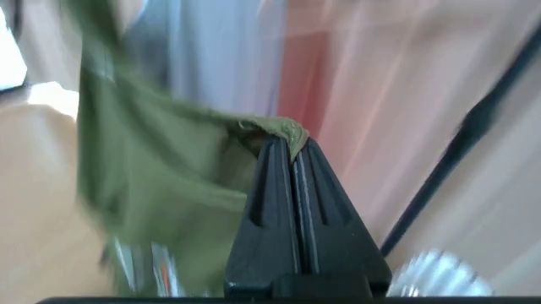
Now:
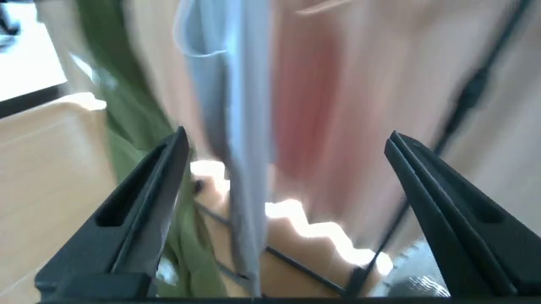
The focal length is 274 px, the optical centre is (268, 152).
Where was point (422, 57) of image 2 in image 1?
[417, 76]
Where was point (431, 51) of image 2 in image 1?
[426, 71]
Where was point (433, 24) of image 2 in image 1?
[429, 45]
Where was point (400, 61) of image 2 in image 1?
[395, 79]
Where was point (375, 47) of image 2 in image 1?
[371, 65]
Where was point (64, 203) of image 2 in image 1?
[31, 217]
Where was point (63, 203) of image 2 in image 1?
[30, 216]
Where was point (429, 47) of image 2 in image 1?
[425, 68]
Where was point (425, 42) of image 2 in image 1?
[421, 63]
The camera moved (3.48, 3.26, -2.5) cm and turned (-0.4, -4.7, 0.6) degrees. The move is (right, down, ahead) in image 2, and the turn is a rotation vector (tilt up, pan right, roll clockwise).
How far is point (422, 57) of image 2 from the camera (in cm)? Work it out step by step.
Same point in image 1: (417, 76)
Lens distortion: small
With the camera's turn undone = (417, 76) rotated by (0.4, 4.7, -0.6) degrees = (447, 68)
Parallax in x = 447 - 422 = 25 px
Pixels from centre = 447 - 268 = 179 px
Depth = (focal length * move right - pixels from centre * move ahead) / parallax = (274 * 3.48 - 179 * (-2.5)) / 25 = (953.52 - (-447.5)) / 25 = 1401.02 / 25 = 56.0 cm
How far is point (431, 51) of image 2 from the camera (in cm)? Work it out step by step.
Same point in image 1: (426, 71)
Lens distortion: small
With the camera's turn undone = (426, 71) rotated by (0.4, 4.7, -0.6) degrees = (457, 63)
Parallax in x = 457 - 431 = 26 px
Pixels from centre = 457 - 268 = 189 px
Depth = (focal length * move right - pixels from centre * move ahead) / parallax = (274 * 3.48 - 189 * (-2.5)) / 26 = (953.52 - (-472.5)) / 26 = 1426.02 / 26 = 54.8 cm
